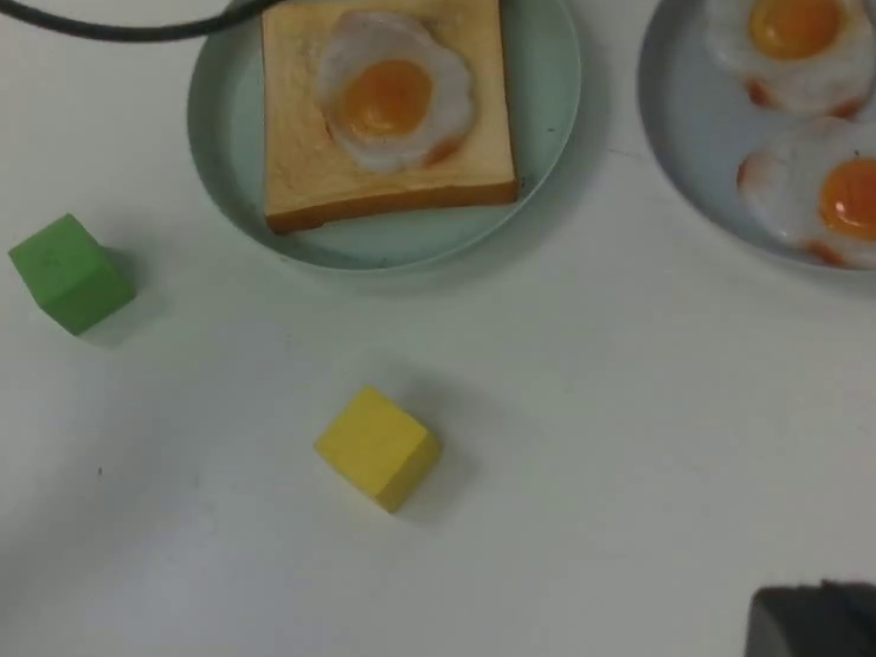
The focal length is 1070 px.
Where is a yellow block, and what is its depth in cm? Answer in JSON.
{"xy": [377, 444], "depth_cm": 43.4}
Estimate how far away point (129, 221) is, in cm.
52.8
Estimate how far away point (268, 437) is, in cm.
48.0
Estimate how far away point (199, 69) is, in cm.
52.2
